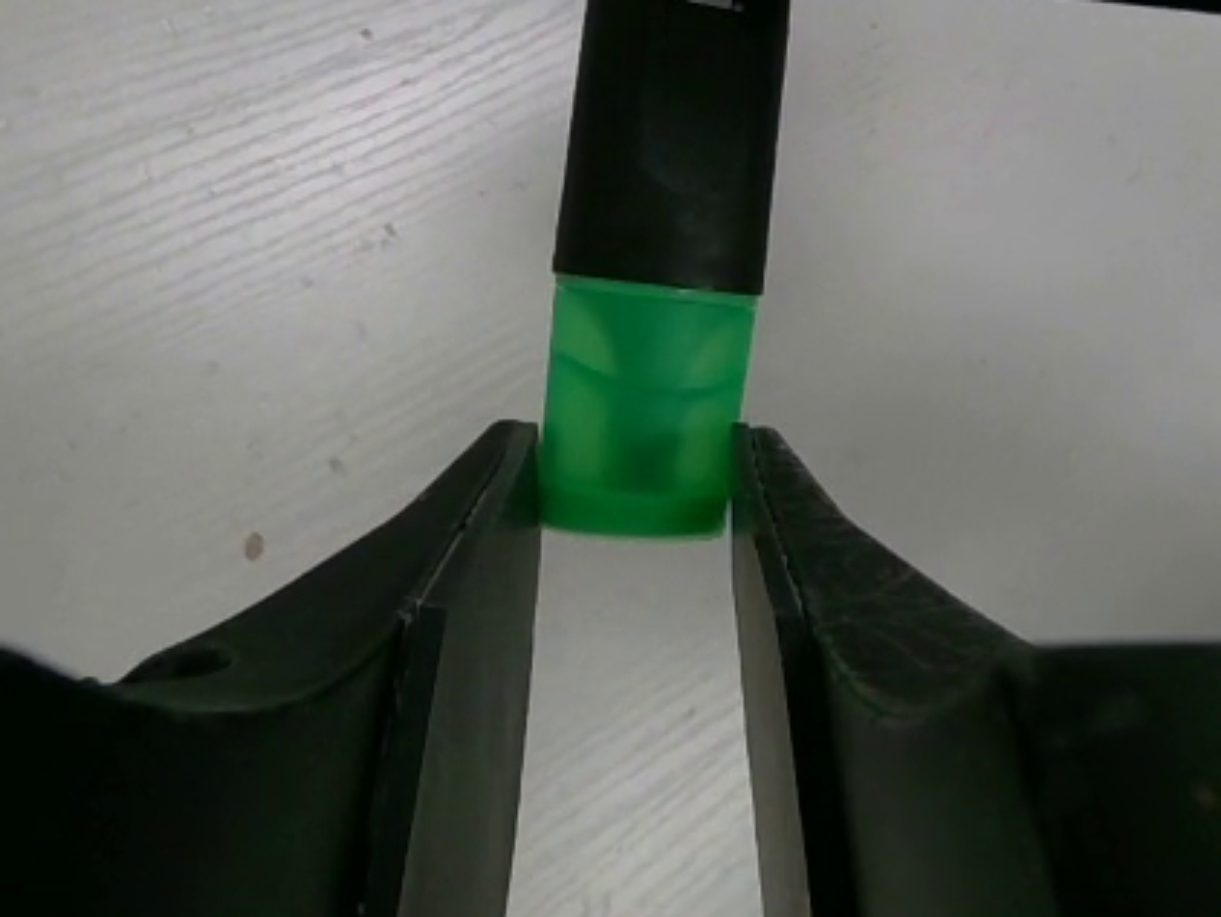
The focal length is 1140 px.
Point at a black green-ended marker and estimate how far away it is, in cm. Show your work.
Pixel: (661, 227)
Edges: (575, 105), (777, 124)
Apparent span = √((777 - 575)² + (124 - 105)²) = 203 px
True span ≈ 2.5 cm
Distance from the camera = focal length · true span / apparent span = 1140 · 2.5 / 203 = 14.0 cm
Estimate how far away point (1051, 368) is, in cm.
34.0
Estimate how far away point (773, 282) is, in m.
0.310
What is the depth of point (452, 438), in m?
0.268
